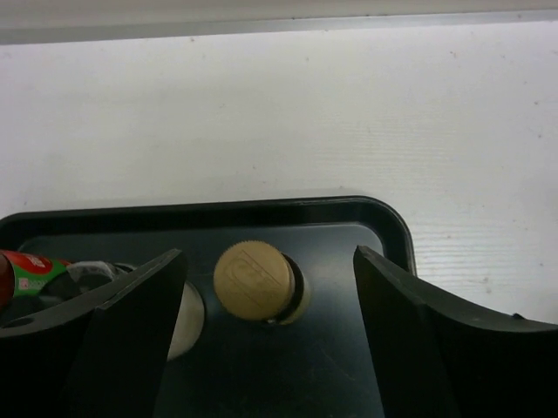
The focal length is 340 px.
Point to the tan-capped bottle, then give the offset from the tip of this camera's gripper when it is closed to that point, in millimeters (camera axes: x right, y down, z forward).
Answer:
[253,280], offset (-5, 5, -29)

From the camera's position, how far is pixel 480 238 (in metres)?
0.268

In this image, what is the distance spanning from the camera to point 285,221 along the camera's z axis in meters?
0.276

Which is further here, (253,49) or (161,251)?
(253,49)

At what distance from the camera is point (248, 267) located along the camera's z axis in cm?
12.1

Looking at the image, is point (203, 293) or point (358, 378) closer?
point (358, 378)

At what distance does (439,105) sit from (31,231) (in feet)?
1.203

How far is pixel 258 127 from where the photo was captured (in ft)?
1.005

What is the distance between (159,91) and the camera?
0.323 meters

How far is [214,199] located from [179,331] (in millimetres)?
115

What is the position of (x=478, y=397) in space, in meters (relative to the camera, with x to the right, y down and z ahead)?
(0.036, 0.034, 0.061)

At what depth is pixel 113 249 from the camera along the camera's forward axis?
284 mm

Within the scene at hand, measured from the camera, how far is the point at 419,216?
0.276 m

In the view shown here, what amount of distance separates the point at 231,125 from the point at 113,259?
152mm

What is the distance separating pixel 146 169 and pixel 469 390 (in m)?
0.294

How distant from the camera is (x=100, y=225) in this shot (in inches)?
10.96

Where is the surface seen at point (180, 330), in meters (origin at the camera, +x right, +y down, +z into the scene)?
(-0.063, 0.075, 0.217)

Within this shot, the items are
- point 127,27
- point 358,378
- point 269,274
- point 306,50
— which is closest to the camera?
point 269,274
